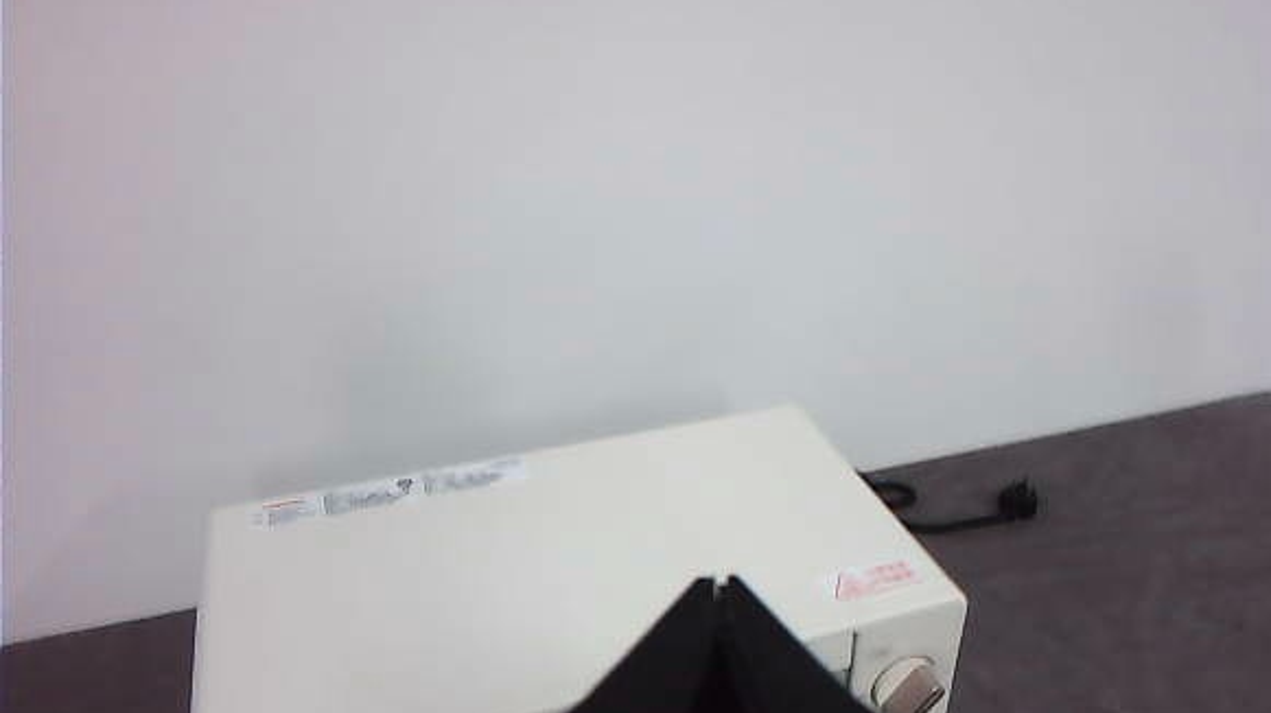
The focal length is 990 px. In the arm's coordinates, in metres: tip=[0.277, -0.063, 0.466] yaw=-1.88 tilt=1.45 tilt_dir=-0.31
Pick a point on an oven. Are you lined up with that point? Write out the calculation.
Oven: pixel (523, 585)
Going straight down, the gripper lands: below the picture
Gap right in the picture ≈ -0.095 m
Gap up in the picture ≈ 0.310 m
Picture right, in the arm's axes = (cos(yaw), sin(yaw)) = (cos(-1.88), sin(-1.88)) = (-0.304, -0.953)
Picture up, in the arm's axes = (-sin(yaw), cos(yaw)) = (0.953, -0.304)
Move = gap right × picture right + gap up × picture up = -0.095 × (-0.304, -0.953) + 0.310 × (0.953, -0.304) = (0.324, -0.004) m
Target = tip + move = (0.277, -0.063) + (0.324, -0.004) = (0.601, -0.067) m
Distance to move = √(0.324² + (-0.004)²) = 0.324 m
Lined up (within 0.02 m)? 0.324 ≥ 0.02, so no
